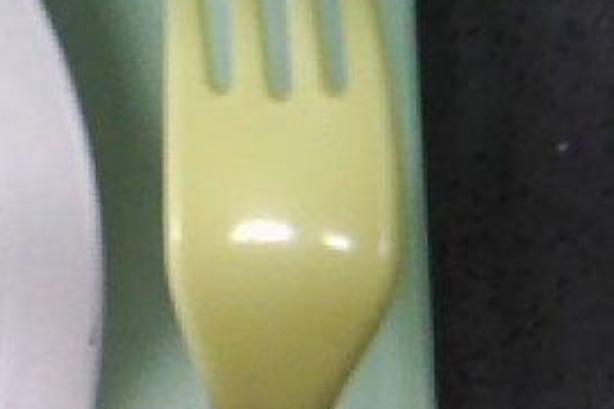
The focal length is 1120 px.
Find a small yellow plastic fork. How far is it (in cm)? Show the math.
Position in the image: (283, 180)
Opposite edges: (180, 327), (376, 327)
Apparent size = 376 − 180 = 196 px
Physical size ≈ 2.0 cm
Distance = focal length × physical size / apparent size = 1120 × 2.0 / 196 = 11.4 cm
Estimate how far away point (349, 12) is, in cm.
11.5
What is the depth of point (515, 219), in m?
0.20
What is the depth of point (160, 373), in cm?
20.9
